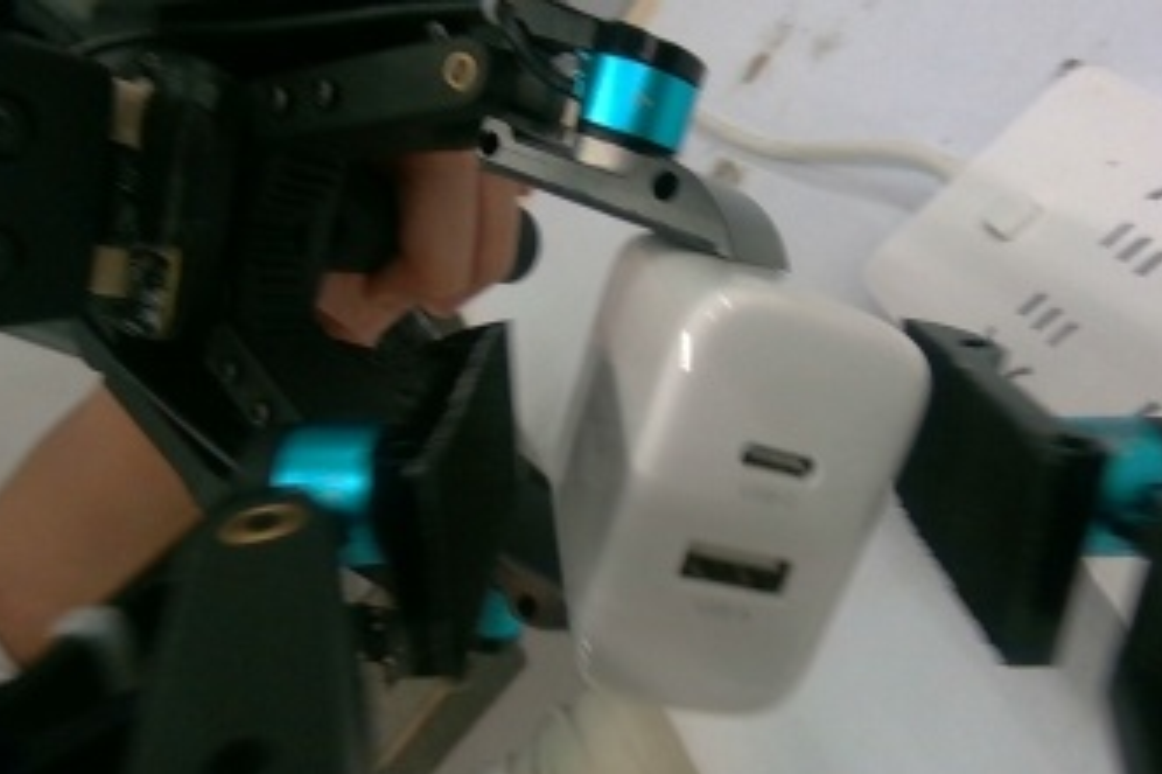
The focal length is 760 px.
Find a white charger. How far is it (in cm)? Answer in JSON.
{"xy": [754, 390], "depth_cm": 7.5}
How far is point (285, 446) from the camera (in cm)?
8.4
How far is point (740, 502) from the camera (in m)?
0.078
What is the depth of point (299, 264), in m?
0.149
